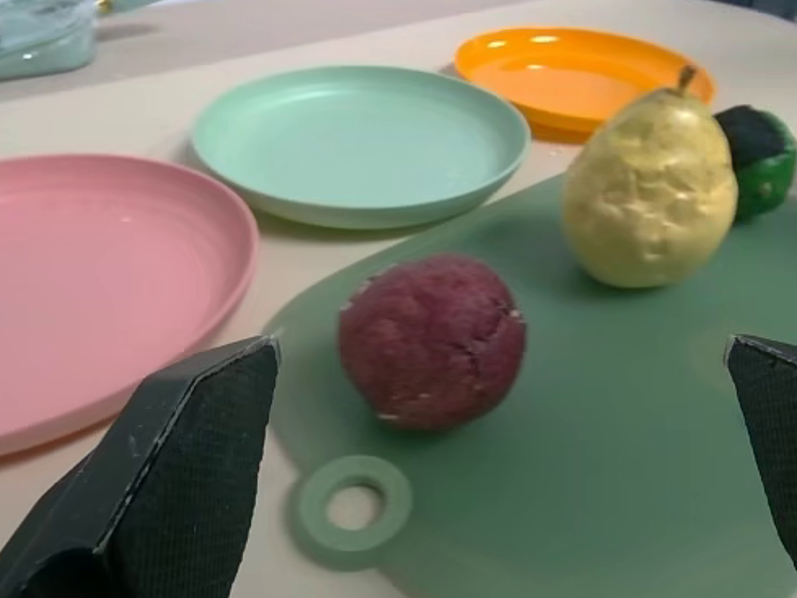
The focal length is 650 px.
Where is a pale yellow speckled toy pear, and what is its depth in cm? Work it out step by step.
Pixel: (649, 186)
Edge pixels: (572, 247), (727, 145)
Apparent span = √((727 - 572)² + (247 - 145)²) = 186 px
Physical span ≈ 7.4 cm
Distance from the camera = focal length · physical span / apparent span = 650 · 7.4 / 186 = 25.9 cm
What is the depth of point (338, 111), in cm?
44.1
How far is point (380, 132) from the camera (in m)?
0.422
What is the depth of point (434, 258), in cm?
21.2
